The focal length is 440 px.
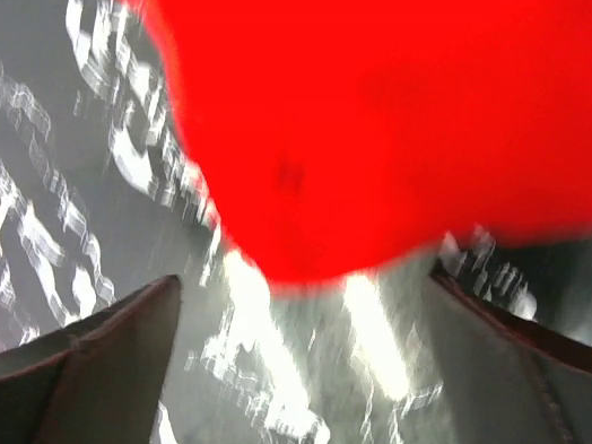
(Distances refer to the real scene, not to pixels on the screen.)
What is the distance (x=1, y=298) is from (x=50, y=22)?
180mm

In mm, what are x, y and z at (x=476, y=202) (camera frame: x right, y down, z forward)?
(55, -6, 134)

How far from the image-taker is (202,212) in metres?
0.184

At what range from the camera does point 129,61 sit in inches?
6.88

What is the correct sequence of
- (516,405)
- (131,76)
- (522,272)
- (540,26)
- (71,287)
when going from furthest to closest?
(71,287) > (131,76) > (522,272) > (540,26) > (516,405)

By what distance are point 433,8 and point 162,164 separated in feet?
0.389

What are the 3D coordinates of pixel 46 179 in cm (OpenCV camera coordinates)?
(-12.3, -2.1, 21.9)

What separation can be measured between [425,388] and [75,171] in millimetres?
181

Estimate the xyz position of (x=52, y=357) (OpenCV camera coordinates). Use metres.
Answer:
(-0.044, 0.024, 0.080)

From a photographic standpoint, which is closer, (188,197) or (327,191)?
(327,191)

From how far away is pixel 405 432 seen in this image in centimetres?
17.7

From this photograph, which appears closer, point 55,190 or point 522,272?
point 522,272

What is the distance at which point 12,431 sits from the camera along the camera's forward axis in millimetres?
65

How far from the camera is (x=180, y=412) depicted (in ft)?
0.779

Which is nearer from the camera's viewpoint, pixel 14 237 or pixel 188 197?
pixel 188 197

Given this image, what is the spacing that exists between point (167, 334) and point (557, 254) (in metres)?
0.121

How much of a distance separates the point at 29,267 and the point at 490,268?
0.241m

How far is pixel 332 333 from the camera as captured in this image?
176mm

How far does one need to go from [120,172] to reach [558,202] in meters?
0.170

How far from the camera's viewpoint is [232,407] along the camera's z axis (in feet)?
0.714

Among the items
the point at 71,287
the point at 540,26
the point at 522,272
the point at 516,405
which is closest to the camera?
the point at 516,405

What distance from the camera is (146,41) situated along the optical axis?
0.552ft

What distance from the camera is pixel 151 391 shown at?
121 millimetres
